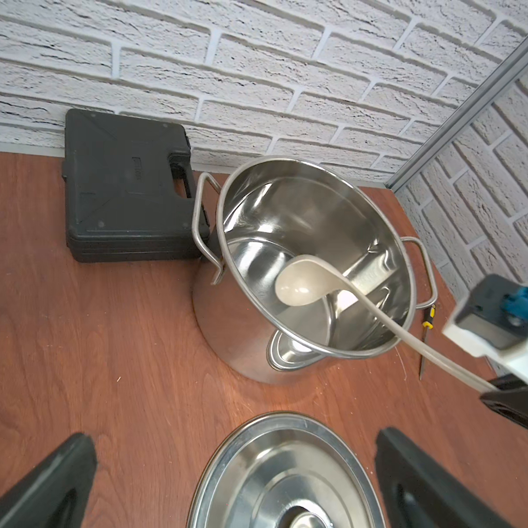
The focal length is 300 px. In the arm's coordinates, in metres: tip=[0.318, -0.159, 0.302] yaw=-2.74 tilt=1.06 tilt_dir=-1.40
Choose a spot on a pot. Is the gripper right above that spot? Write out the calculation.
Pot: pixel (292, 210)
Spot straight below the gripper: (142, 457)
Gap right in the picture ~ 0.169 m
Gap up in the picture ~ 0.308 m
Picture right, in the arm's axes = (cos(yaw), sin(yaw)) = (cos(-2.74), sin(-2.74)) = (-0.920, -0.391)
Picture up, in the arm's axes = (-sin(yaw), cos(yaw)) = (0.391, -0.920)
Move = gap right * picture right + gap up * picture up = 0.169 * (-0.920, -0.391) + 0.308 * (0.391, -0.920) = (-0.035, -0.349) m
Goal = tip + move = (0.318, -0.159) + (-0.035, -0.349) = (0.283, -0.508) m
Distance to move = sqrt((-0.035)**2 + (-0.349)**2) = 0.351 m
Lined up (within 0.02 m)? 0.351 >= 0.02, so no
